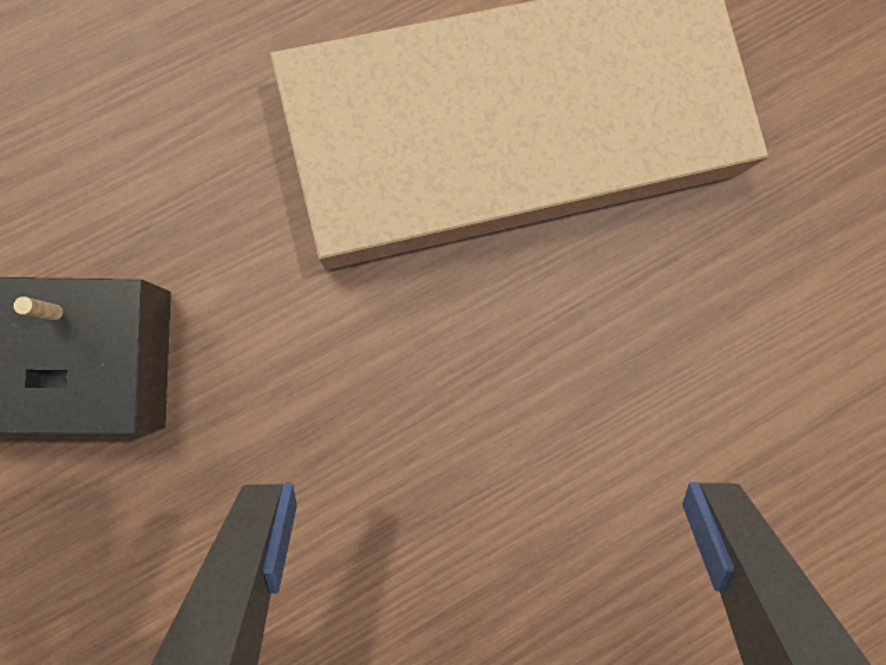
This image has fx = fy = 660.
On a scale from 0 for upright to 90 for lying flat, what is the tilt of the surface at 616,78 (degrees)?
~90°
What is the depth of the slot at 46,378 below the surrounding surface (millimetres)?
~11 millimeters
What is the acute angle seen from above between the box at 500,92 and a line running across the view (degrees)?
~14°
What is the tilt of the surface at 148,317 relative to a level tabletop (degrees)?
~90°
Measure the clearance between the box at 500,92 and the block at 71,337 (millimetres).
~64 millimeters
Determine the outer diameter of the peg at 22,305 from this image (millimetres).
~6 millimeters
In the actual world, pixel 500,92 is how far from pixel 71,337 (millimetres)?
~188 millimeters
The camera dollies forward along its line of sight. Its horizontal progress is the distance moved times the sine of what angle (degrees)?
~6°
